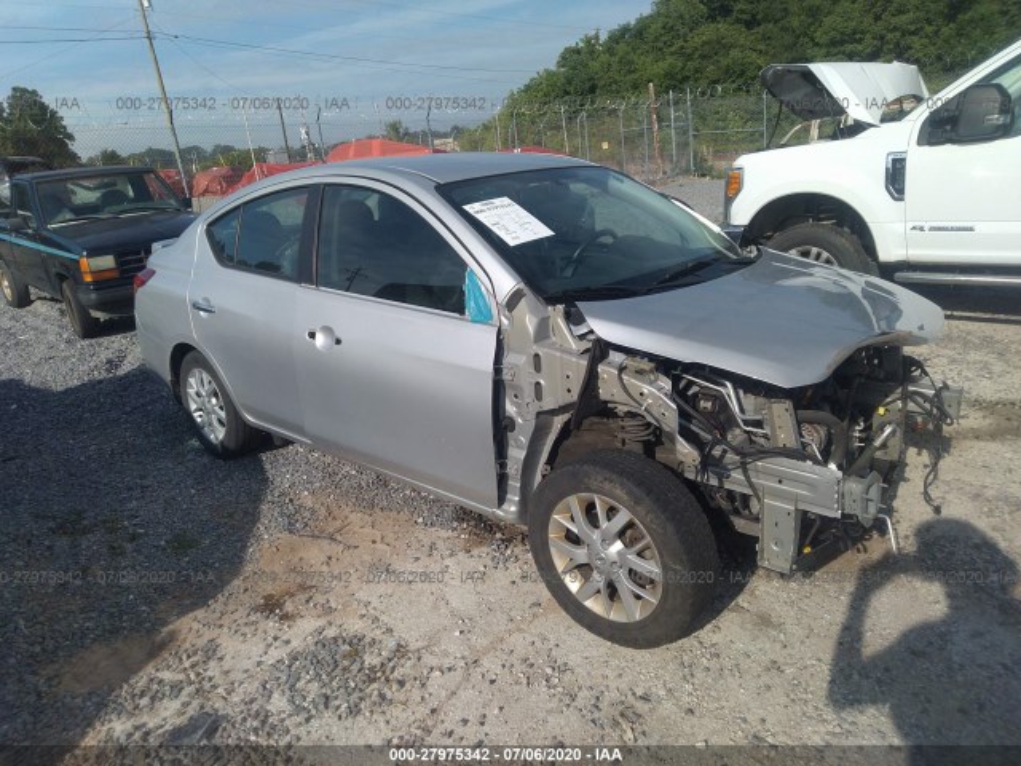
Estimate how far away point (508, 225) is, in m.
3.43
